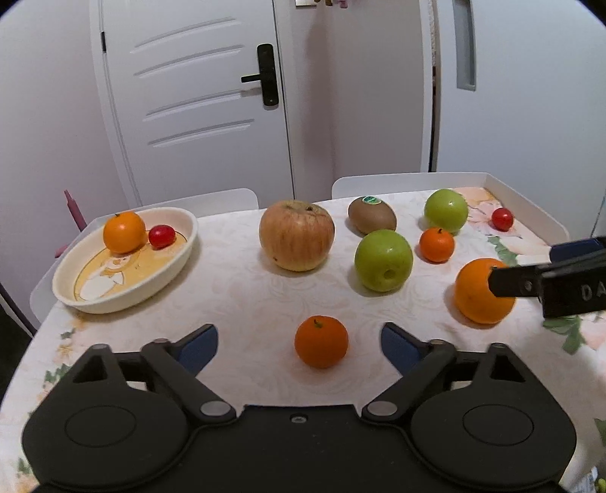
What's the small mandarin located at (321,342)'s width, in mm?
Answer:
37 millimetres
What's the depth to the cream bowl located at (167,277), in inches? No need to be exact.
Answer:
10 inches
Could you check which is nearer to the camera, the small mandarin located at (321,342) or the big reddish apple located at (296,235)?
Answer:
the small mandarin
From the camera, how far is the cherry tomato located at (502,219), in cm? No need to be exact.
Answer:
31 centimetres
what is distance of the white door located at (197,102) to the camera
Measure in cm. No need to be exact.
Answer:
100 centimetres
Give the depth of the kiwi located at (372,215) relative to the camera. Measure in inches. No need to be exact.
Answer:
12 inches
